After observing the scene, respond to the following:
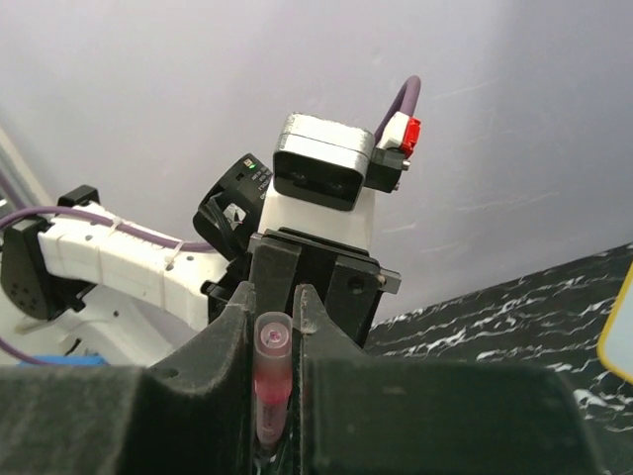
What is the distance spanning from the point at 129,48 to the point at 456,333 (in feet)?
2.139

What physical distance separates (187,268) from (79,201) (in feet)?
0.485

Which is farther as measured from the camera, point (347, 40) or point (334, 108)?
point (334, 108)

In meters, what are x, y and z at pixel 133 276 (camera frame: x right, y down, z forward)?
(-0.160, 0.034, 0.367)

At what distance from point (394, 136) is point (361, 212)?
0.041 meters

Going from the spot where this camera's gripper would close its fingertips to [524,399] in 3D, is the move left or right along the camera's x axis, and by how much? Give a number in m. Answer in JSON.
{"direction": "right", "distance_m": 0.029}

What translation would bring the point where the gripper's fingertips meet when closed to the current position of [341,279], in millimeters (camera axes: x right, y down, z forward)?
(25, 0, 51)

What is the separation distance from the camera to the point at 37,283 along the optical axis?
0.392 metres

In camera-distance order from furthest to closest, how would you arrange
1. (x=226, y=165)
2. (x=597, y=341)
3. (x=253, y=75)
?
(x=226, y=165), (x=253, y=75), (x=597, y=341)

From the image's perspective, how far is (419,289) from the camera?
77.2cm

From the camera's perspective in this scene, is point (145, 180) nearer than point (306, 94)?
No

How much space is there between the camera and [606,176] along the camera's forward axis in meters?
0.697

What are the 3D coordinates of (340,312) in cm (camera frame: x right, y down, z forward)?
(1.1, 3.5, 20.2)

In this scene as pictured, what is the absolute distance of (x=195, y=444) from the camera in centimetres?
5.3

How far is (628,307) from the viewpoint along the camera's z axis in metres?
0.488

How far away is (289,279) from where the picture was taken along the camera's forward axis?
20.1 centimetres

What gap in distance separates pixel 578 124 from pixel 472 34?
0.218 meters

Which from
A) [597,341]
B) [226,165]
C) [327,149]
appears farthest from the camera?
[226,165]

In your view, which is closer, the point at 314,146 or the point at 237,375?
the point at 237,375

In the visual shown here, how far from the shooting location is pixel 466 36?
61.3 centimetres

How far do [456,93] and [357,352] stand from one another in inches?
25.12

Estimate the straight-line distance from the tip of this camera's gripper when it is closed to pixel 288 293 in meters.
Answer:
0.053

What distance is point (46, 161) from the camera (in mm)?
688

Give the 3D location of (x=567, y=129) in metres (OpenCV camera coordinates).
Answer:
(0.383, -0.165, 0.666)

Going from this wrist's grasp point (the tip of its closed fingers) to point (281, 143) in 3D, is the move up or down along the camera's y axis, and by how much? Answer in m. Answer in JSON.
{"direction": "up", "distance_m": 0.060}

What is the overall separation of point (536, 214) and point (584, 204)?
7.6 centimetres

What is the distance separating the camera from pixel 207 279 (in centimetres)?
34.6
